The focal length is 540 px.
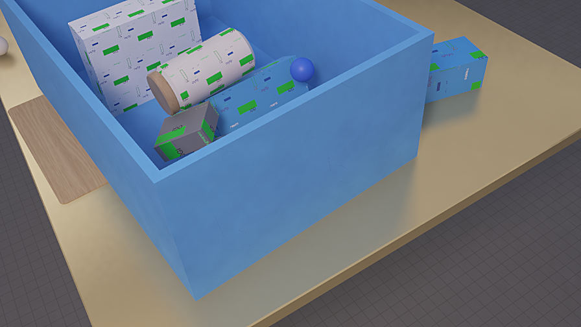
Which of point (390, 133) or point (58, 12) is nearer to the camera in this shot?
point (390, 133)

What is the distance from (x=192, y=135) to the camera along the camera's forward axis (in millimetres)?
737

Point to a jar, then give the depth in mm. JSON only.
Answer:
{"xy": [201, 71], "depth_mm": 778}

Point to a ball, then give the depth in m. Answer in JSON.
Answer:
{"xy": [302, 69], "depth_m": 0.856}

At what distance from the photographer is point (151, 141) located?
90.3cm

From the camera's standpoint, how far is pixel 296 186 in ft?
2.25

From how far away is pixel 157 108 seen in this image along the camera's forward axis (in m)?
0.97

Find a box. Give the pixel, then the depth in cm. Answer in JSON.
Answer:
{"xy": [133, 47], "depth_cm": 90.0}

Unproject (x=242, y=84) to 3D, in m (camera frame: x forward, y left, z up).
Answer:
(0.848, 0.076, 0.123)

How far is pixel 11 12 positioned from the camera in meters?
0.81

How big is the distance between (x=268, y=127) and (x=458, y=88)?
1.554 ft

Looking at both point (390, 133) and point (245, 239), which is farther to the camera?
point (390, 133)

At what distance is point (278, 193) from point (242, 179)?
0.238 feet

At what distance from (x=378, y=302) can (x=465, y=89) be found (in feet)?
2.62

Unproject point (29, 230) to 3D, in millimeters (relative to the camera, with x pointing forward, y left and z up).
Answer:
(1817, 874, -223)

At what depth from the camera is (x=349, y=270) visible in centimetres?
71.6

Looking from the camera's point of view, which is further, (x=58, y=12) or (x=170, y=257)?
(x=58, y=12)

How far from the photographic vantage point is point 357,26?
2.596 feet

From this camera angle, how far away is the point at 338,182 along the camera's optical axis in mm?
743

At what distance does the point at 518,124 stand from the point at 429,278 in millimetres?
814
